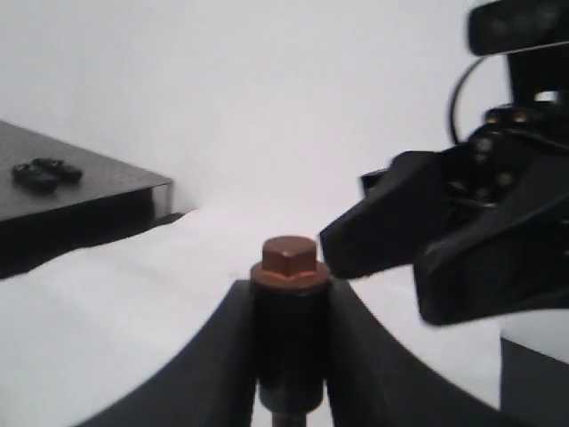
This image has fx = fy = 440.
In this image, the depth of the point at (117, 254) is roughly 68.2 centimetres.
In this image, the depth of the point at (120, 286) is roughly 60.1 centimetres.
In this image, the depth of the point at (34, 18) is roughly 94.4 centimetres.
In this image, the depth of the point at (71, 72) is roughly 93.8 centimetres.
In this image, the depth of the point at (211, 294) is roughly 62.1 centimetres.
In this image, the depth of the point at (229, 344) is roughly 8.3 centimetres.
